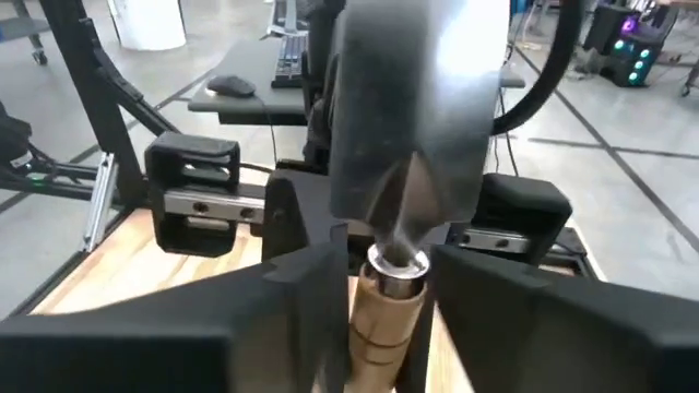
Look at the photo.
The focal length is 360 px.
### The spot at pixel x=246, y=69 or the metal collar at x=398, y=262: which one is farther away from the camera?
The spot at pixel x=246, y=69

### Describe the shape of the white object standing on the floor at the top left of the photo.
It is shaped like a cylinder.

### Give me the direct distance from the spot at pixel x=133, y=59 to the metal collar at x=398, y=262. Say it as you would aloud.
Four hundred twenty-nine centimetres

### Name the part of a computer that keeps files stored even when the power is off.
the storage drive, such as an SSD or hard disk

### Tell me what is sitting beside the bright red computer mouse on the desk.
The mouse isn't red but black, and a dark keyboard is beside it.

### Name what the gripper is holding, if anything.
a trowel-like tool by its wooden handle

